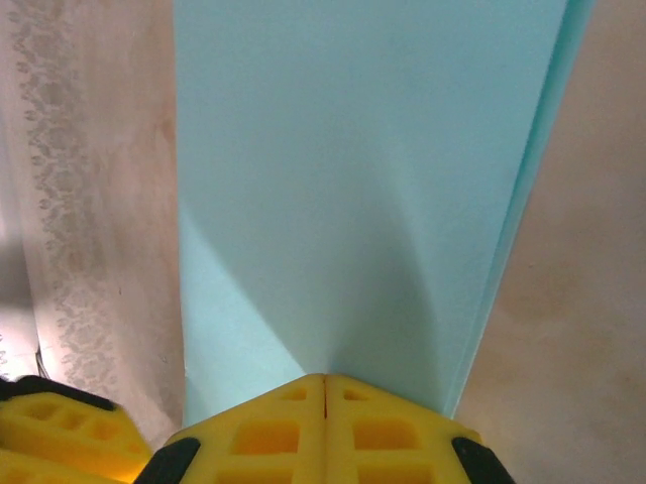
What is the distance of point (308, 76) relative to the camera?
0.082m

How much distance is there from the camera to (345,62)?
0.246 ft

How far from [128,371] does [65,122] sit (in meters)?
0.160

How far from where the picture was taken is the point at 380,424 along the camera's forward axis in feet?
0.233

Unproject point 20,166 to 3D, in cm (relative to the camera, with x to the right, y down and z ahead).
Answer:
(-32.3, -8.5, 42.0)

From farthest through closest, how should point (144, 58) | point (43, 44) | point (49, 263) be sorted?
point (49, 263) > point (43, 44) > point (144, 58)

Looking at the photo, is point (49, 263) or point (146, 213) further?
point (49, 263)

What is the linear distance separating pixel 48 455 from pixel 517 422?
156mm

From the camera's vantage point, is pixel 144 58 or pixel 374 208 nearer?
pixel 374 208

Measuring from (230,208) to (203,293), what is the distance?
3.4 cm

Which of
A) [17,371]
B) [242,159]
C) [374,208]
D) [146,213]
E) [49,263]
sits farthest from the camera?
[17,371]

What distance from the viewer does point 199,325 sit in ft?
0.442

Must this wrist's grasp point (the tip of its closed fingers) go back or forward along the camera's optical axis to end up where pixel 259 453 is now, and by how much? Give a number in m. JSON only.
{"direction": "back", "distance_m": 0.021}

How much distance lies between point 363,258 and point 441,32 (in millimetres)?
42

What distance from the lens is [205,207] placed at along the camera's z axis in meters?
0.116

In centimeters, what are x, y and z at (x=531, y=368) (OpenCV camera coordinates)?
(3.2, 1.9, 6.1)

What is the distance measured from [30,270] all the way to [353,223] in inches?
22.07

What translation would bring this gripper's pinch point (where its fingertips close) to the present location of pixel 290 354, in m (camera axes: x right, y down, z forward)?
(-0.009, -0.007, 0.009)

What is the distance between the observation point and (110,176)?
0.647ft

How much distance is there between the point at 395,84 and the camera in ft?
0.226

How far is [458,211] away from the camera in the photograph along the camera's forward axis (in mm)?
66

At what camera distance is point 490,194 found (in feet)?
0.202

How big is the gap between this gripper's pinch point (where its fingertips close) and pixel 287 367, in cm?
1.5

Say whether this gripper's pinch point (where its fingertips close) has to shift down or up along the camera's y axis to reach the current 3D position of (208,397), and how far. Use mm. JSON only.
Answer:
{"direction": "down", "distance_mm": 20}

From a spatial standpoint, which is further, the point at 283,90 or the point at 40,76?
the point at 40,76

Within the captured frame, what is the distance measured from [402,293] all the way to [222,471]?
0.140 ft

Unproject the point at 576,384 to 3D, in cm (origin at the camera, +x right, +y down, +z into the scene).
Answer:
(3.7, 2.0, 5.7)
